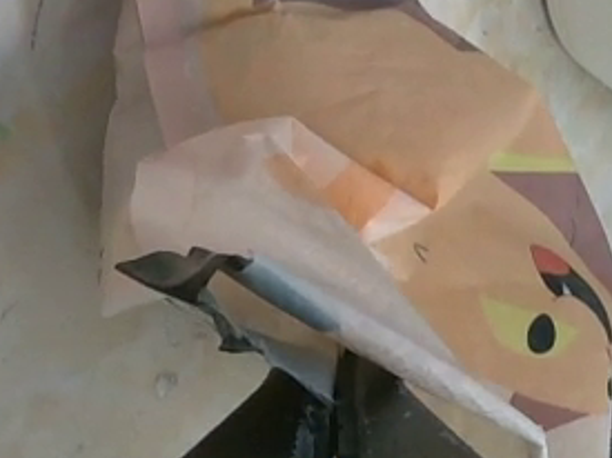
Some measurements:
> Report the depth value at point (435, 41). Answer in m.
0.231 m
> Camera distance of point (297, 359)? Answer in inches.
4.8 in
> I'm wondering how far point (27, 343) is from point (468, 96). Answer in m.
0.139 m
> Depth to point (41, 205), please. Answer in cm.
24.1 cm
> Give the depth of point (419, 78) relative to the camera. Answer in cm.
22.1 cm
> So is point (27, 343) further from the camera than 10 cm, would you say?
Yes
